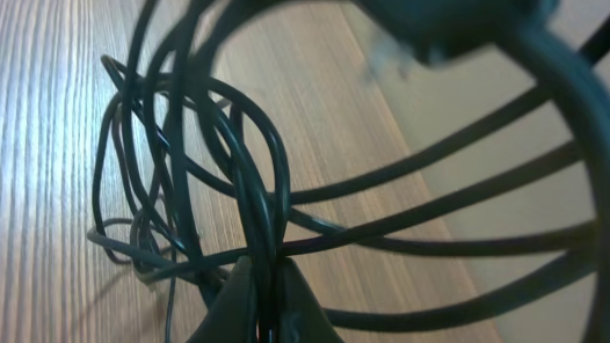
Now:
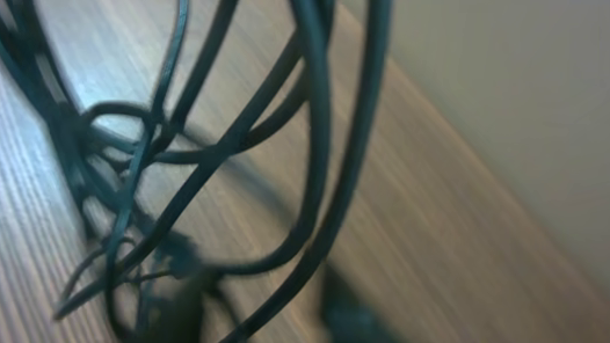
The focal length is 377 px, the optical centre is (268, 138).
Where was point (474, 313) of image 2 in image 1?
out of view
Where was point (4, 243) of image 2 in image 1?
[42, 220]
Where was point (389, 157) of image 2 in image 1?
[398, 266]
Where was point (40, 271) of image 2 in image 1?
[63, 257]
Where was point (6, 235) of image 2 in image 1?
[47, 213]
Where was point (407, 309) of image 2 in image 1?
out of view
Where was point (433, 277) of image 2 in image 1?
out of view
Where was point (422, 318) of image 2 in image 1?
out of view
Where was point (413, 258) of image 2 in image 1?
out of view
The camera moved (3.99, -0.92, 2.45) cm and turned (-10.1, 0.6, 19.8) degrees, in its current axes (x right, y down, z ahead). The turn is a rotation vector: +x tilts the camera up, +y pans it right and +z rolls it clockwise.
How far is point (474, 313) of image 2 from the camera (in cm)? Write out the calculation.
Match in image 1: out of view, so can't triangulate
Depth ≈ 38.9 cm
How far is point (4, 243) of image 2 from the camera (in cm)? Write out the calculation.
Match in image 1: (42, 220)
Lens distortion: small
With the camera's turn undone = (42, 220) rotated by (10.1, -0.6, -19.8) degrees = (74, 223)
Parallax in x = 74 - 4 = 70 px
Pixels from centre = 74 - 268 = -194 px
Depth = (focal length · move right - pixels from centre · move ahead) / parallax = (377 · 3.99 - (-194) · 2.45) / 70 = (1504.23 - (-475.3)) / 70 = 1979.53 / 70 = 28.3 cm
